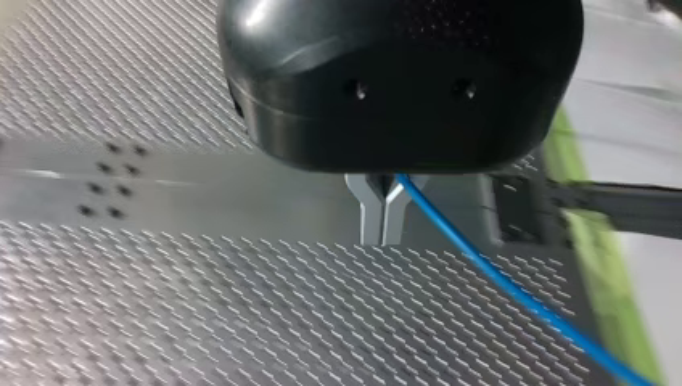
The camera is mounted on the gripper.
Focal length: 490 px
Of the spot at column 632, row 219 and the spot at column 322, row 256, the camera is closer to the spot at column 322, row 256.
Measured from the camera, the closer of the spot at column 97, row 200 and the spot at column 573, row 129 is the spot at column 97, row 200.
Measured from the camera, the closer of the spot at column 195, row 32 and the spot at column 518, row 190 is the spot at column 518, row 190.
